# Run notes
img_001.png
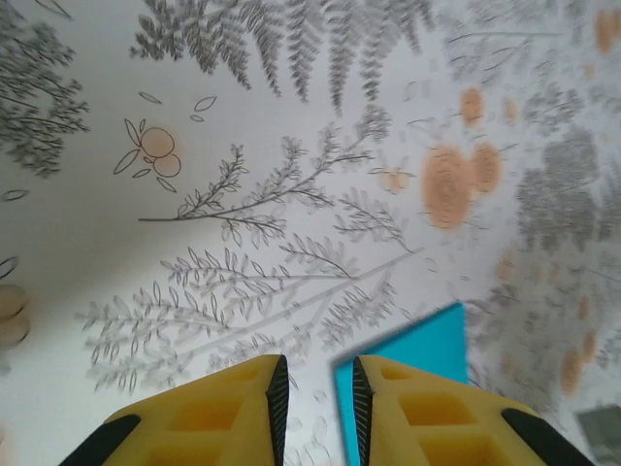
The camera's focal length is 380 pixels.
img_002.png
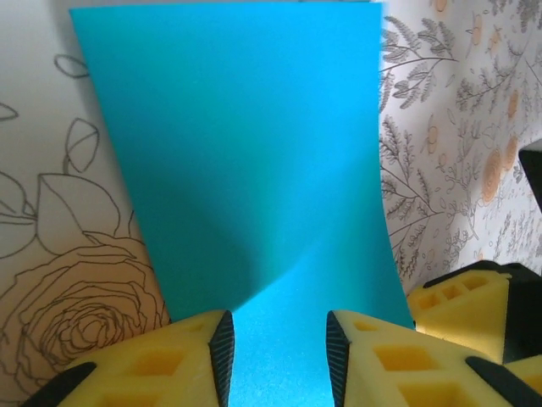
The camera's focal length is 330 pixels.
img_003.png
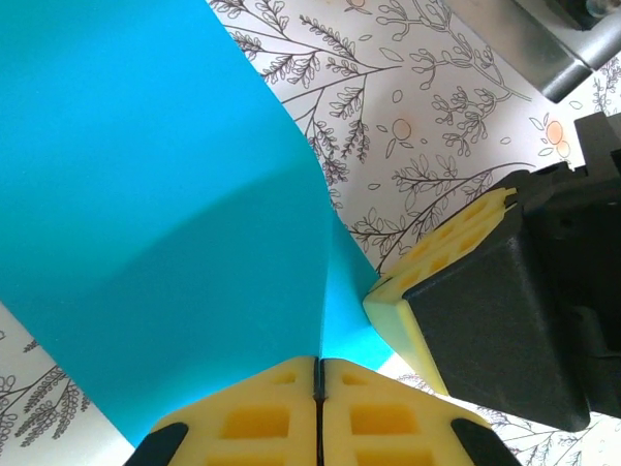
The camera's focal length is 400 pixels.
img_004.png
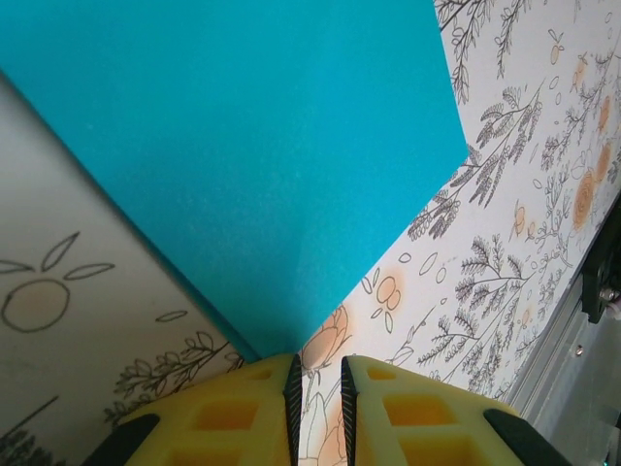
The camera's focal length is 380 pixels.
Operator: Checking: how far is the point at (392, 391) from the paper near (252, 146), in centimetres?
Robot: 5.4 centimetres.
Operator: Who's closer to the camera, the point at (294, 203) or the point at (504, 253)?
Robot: The point at (294, 203).
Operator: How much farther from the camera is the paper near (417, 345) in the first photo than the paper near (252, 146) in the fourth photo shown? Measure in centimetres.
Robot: 12.1 centimetres.
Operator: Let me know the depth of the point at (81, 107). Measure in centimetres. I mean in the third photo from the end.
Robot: 6.4 centimetres.
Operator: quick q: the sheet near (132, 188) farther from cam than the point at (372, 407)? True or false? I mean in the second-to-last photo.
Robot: True.
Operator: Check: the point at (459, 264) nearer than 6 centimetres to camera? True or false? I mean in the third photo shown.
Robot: False.
